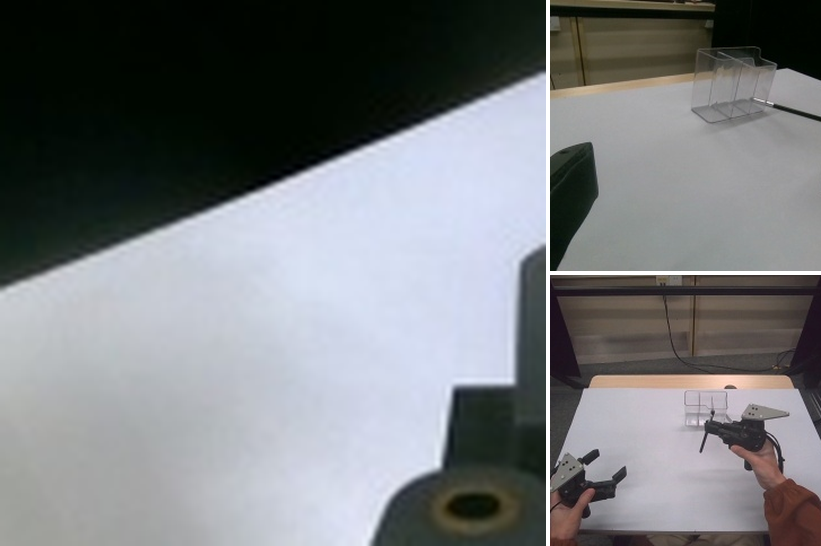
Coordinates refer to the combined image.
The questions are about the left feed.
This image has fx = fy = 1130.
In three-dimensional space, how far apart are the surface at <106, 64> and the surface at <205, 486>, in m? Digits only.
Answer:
0.558
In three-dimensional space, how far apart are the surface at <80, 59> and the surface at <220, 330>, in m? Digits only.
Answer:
0.467
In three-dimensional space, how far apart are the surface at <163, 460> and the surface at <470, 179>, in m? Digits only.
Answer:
0.189
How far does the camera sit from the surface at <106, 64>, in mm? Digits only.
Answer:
879
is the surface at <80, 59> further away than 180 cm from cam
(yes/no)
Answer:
No
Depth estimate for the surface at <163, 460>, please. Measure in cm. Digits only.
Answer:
39.5
